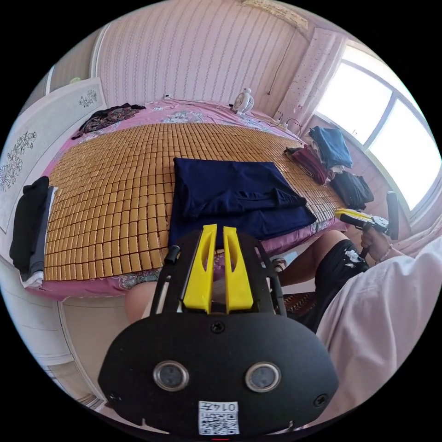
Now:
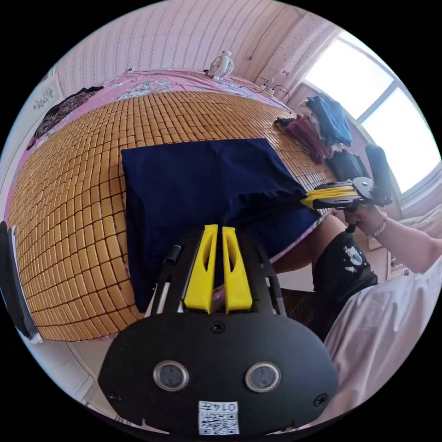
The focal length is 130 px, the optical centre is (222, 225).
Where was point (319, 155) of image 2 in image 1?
[321, 177]
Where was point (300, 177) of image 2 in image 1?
[300, 192]
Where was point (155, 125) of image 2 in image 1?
[194, 147]
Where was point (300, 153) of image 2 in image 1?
[304, 175]
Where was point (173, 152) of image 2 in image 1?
[206, 165]
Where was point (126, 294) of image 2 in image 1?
[162, 240]
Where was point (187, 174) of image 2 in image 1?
[216, 178]
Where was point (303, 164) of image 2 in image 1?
[305, 183]
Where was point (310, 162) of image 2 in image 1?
[313, 182]
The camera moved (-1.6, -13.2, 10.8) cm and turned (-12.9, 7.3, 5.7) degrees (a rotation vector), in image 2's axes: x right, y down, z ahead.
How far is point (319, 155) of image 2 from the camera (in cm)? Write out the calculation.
In image 1: (321, 177)
Lens distortion: too large to triangulate
Estimated depth ~ 49.6 cm
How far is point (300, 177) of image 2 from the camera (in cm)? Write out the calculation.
In image 1: (300, 192)
Lens distortion: too large to triangulate
Estimated depth ~ 43.0 cm
